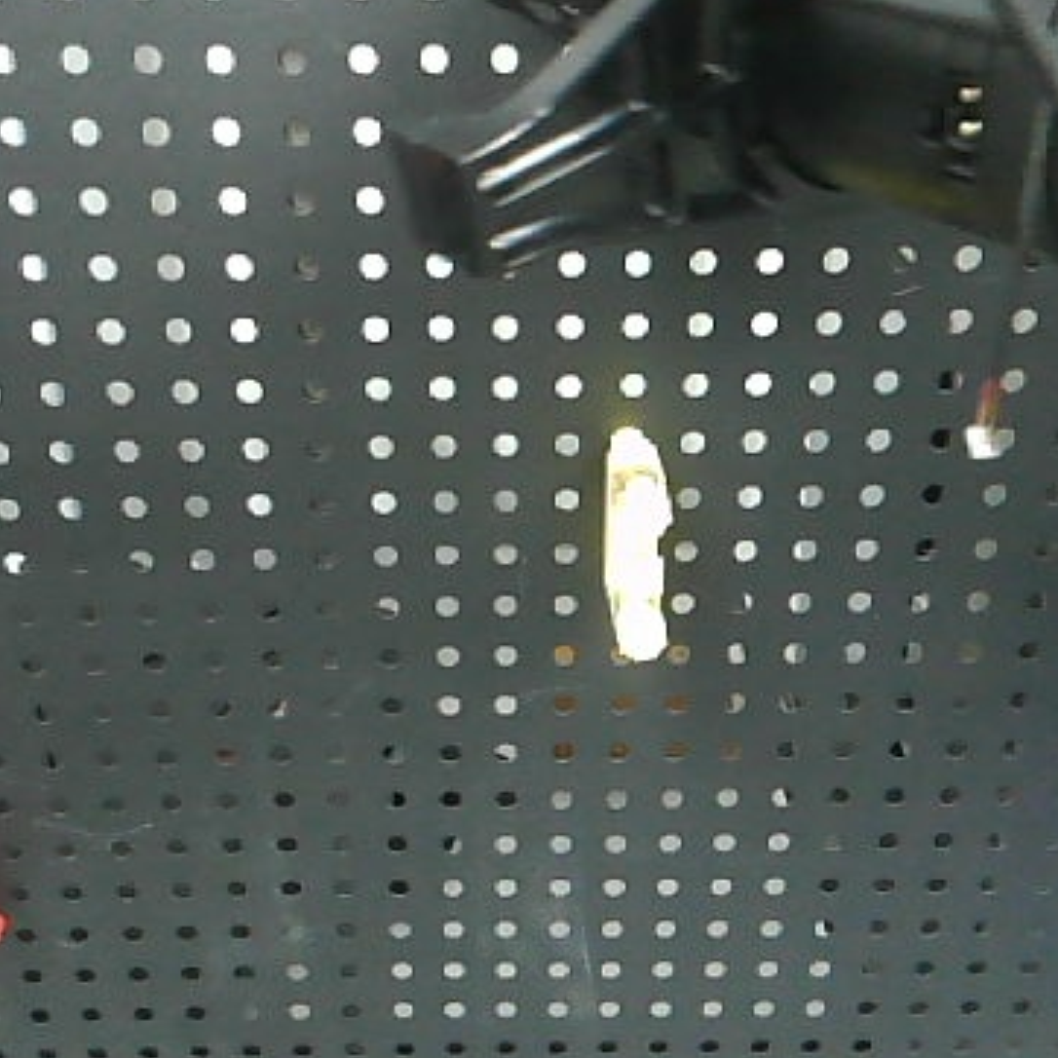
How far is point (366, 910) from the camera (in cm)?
42.8
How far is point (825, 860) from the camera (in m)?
0.422
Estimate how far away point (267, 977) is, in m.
0.438
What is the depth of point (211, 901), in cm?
42.7
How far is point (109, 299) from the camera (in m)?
0.342
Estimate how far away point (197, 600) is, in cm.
38.0
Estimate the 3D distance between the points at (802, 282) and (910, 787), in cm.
15.6
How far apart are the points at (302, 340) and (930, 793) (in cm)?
21.9
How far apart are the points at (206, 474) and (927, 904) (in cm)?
24.8
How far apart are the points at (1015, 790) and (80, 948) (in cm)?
28.1
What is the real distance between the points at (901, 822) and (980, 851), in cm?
2.6
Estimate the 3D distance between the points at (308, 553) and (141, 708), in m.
0.067
